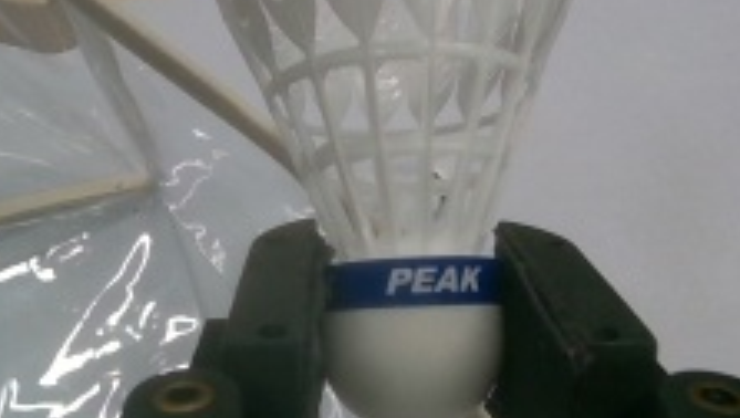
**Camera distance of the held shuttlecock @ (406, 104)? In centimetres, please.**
About 7.6 centimetres.

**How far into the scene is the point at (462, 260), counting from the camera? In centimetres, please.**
Close to 8.2 centimetres.

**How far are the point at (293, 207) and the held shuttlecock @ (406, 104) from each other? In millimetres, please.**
324 millimetres or so.

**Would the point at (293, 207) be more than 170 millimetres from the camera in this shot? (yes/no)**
yes

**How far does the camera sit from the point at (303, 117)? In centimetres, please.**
I'd estimate 8.0 centimetres.

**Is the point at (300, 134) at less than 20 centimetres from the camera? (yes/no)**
yes

